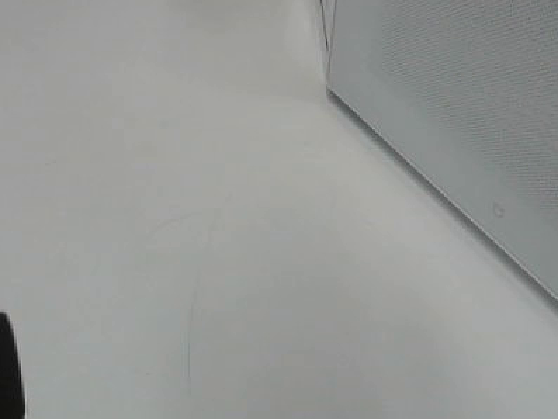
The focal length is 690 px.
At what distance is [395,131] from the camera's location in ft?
1.58

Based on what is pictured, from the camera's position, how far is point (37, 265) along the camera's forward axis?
0.43m

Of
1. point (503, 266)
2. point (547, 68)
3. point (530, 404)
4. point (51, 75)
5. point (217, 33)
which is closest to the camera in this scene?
point (547, 68)

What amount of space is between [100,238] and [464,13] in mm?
257

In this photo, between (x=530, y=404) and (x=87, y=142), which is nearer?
(x=530, y=404)

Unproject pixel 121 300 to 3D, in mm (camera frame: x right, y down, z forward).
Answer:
(-92, 53, 413)

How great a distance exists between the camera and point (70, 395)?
0.38m

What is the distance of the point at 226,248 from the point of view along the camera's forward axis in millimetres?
438

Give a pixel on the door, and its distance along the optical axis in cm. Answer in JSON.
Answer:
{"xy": [546, 71], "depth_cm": 34.7}

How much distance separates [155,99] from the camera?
0.53 m

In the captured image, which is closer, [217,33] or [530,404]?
[530,404]

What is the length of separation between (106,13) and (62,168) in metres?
0.18

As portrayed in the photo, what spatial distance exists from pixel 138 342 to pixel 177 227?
0.273ft

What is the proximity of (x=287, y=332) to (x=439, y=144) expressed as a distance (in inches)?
6.15

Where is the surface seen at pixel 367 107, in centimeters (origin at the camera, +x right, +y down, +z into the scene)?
(6.5, -7.4, 50.0)

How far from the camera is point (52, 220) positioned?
0.45m

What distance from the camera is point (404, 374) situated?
386 mm

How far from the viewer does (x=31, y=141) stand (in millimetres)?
496
